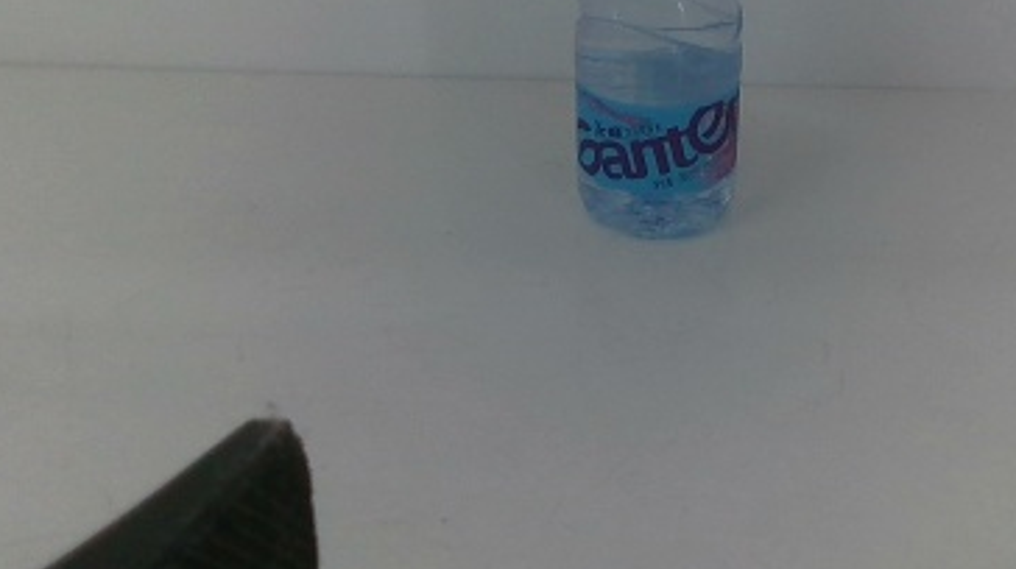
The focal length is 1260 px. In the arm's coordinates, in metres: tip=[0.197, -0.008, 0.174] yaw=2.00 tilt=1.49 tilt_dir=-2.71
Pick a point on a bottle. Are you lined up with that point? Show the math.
Bottle: pixel (662, 12)
Spot straight below the gripper: below the image
Gap right in the image ~ 0.005 m
Gap up in the image ~ 0.364 m
Image right, in the arm's axes = (cos(yaw), sin(yaw)) = (cos(2.00), sin(2.00)) = (-0.416, 0.909)
Image up, in the arm's axes = (-sin(yaw), cos(yaw)) = (-0.909, -0.416)
Move = gap right * image right + gap up * image up = 0.005 * (-0.416, 0.909) + 0.364 * (-0.909, -0.416) = (-0.333, -0.147) m
Goal = tip + move = (0.197, -0.008) + (-0.333, -0.147) = (-0.136, -0.155) m
Length of the move = sqrt((-0.333)**2 + (-0.147)**2) = 0.364 m
Lined up (within 0.02 m)? 0.364 >= 0.02, so no
